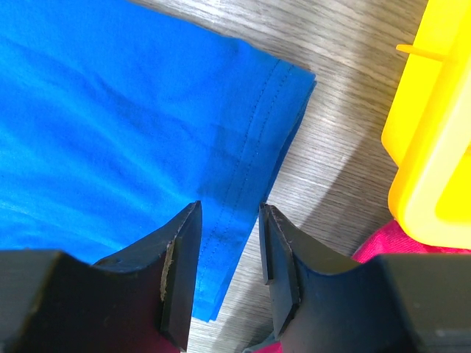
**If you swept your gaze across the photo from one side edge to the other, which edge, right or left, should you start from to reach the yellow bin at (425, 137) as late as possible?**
left

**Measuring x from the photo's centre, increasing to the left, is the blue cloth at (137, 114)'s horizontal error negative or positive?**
positive

